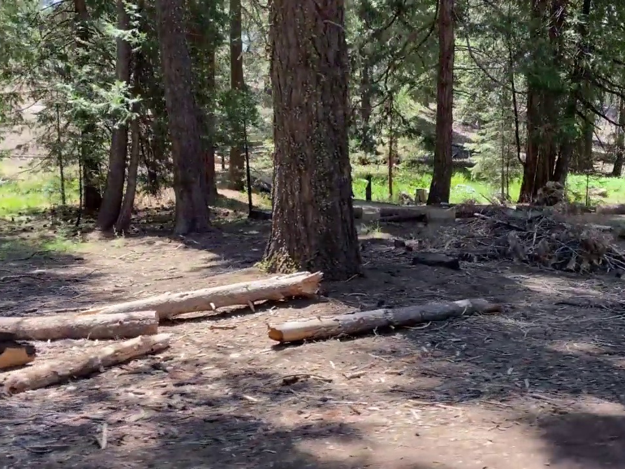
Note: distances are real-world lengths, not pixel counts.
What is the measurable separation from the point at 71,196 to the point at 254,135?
604 cm

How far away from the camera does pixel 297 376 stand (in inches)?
220

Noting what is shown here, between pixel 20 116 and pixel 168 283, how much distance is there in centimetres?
1107

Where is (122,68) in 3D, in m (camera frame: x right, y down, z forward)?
(-4.09, -3.56, 15.23)

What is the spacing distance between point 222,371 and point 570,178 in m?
23.8

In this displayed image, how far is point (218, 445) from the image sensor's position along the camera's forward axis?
4.35 meters

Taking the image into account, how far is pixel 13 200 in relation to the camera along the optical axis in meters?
22.8

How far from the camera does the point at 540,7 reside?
57.8ft

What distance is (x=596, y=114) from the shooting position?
62.3 ft

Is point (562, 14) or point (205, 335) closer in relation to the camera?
point (205, 335)

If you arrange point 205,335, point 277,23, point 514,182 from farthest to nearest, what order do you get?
point 514,182 → point 277,23 → point 205,335

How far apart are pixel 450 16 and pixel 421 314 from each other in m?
10.2

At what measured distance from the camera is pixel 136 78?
15.8 m

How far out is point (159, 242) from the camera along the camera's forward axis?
1403 cm

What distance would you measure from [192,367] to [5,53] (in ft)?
45.1

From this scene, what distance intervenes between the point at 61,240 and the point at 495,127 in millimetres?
17343

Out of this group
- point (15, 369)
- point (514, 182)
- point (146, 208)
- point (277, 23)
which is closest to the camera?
point (15, 369)

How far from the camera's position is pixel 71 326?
22.2 ft

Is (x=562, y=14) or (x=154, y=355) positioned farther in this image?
(x=562, y=14)

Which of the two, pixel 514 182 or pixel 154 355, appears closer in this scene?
pixel 154 355

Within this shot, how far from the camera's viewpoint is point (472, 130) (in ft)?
158

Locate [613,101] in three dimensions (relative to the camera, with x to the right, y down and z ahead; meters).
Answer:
(8.41, -3.70, 19.80)

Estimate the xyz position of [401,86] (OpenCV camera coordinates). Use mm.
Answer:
(2282, -3804, 18215)
